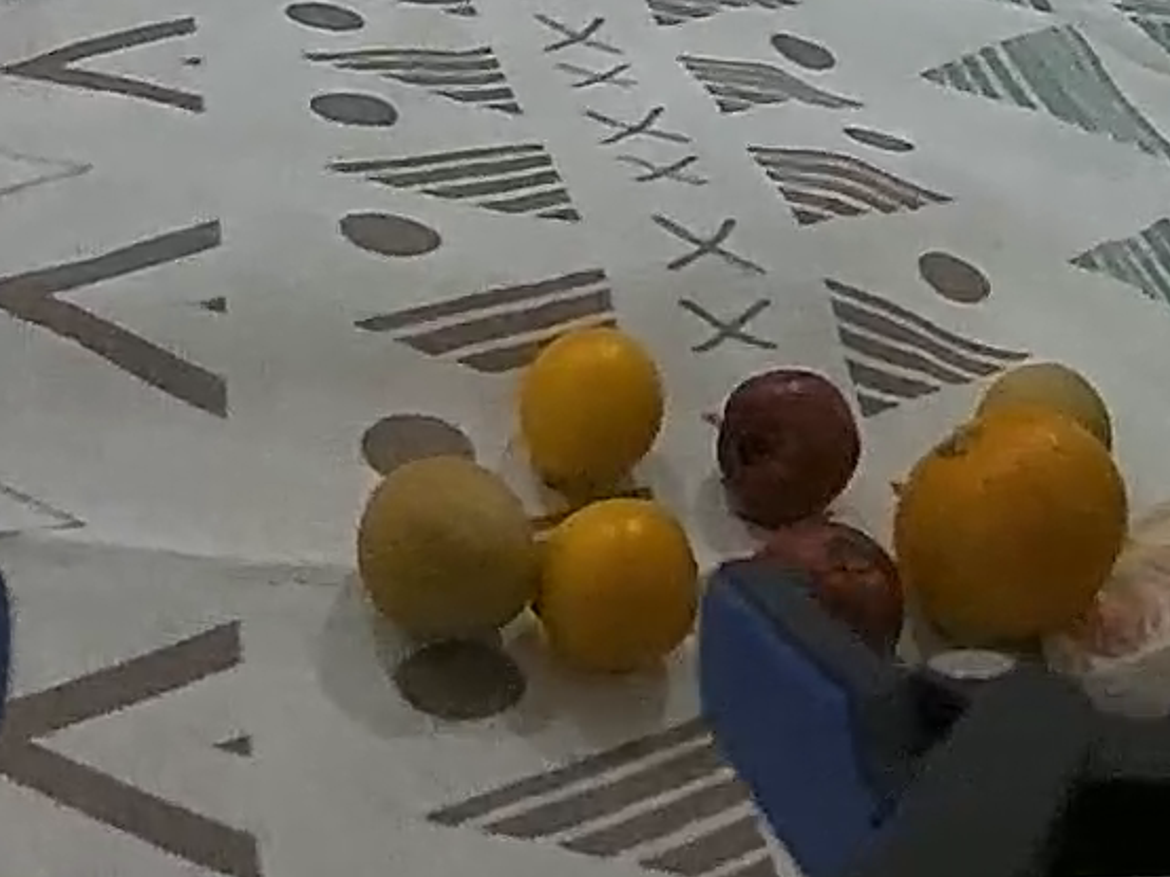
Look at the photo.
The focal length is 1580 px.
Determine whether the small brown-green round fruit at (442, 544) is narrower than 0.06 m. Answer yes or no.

Yes

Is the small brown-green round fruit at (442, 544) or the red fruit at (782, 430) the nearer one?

The small brown-green round fruit

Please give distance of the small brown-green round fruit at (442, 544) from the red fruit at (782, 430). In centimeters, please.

Approximately 6.7 cm

